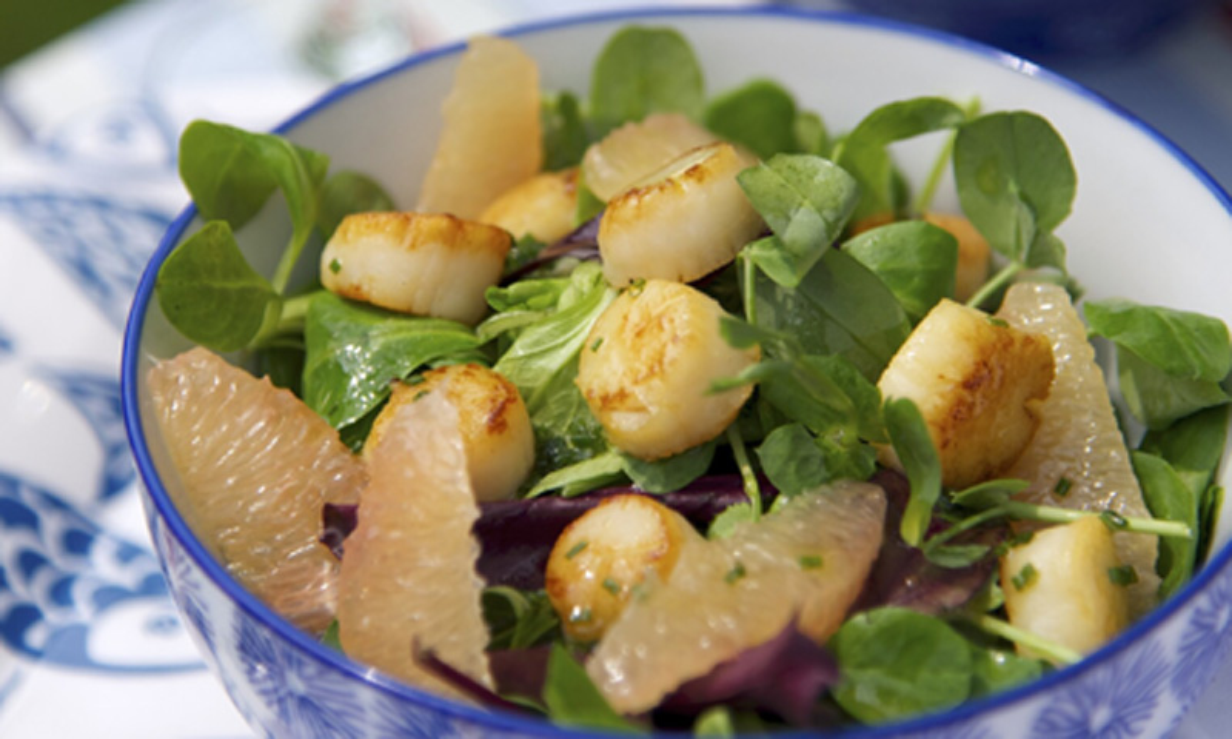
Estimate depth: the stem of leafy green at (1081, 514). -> 29.3 cm
